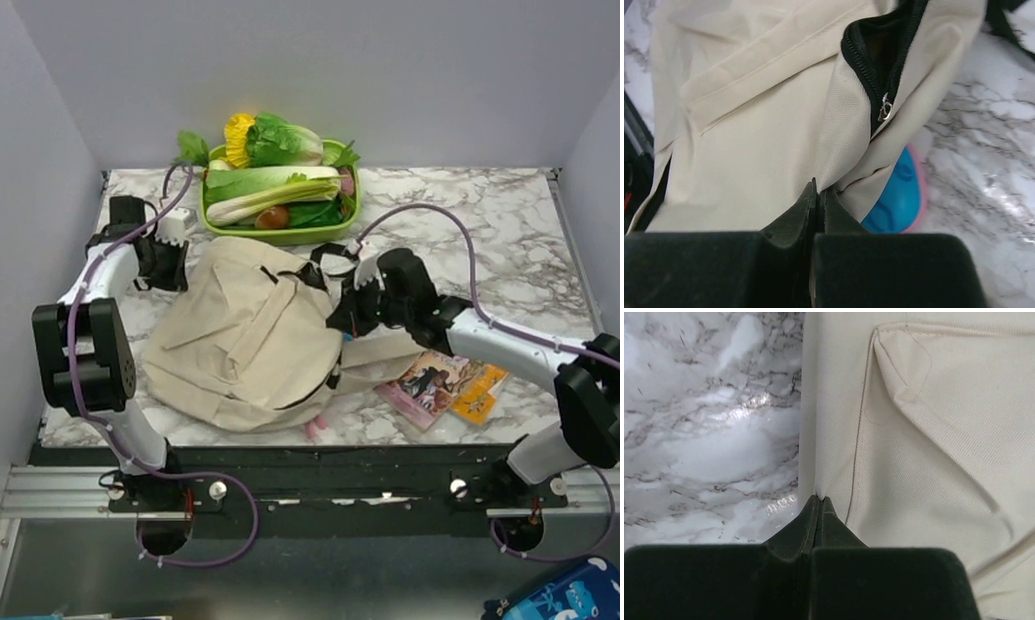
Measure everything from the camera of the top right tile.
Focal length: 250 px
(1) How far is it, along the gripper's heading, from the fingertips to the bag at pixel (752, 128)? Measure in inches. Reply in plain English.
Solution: Only counting the approach direction, the bag at pixel (752, 128) is forward of the fingertip plane by 4.5in.
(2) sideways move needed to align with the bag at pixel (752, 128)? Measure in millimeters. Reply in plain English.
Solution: The lateral offset of the bag at pixel (752, 128) from the gripper fingertips is 77mm to the left.
